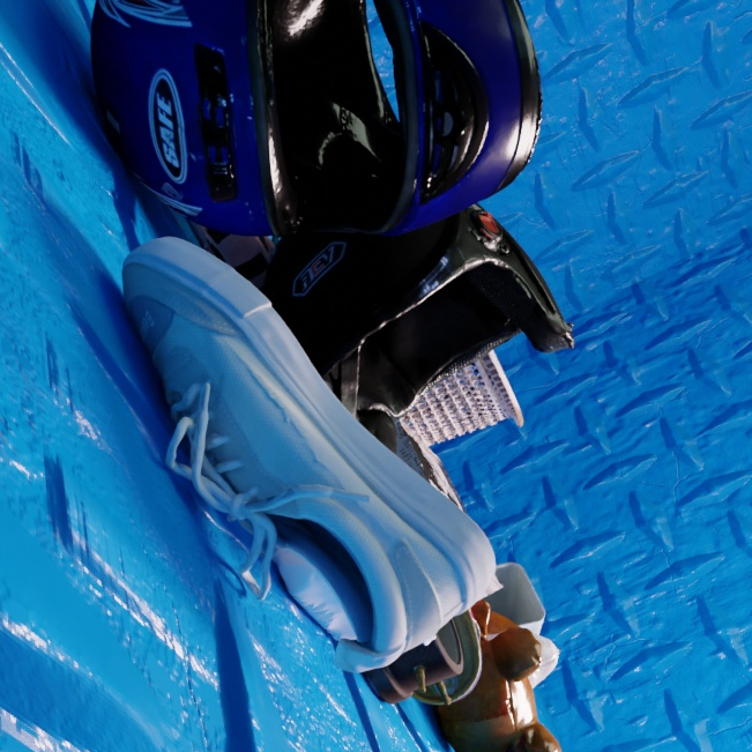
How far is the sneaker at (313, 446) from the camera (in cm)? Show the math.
Edges: (121, 270), (447, 622)
Real size parallel to the image plane ≈ 23.0 cm
Apparent size = √((447 - 121)² + (622 - 270)²) = 480 px
Focal length ≈ 1060 px
Distance = focal length · real size / apparent size = 1060 · 23.0 / 480 = 50.8 cm
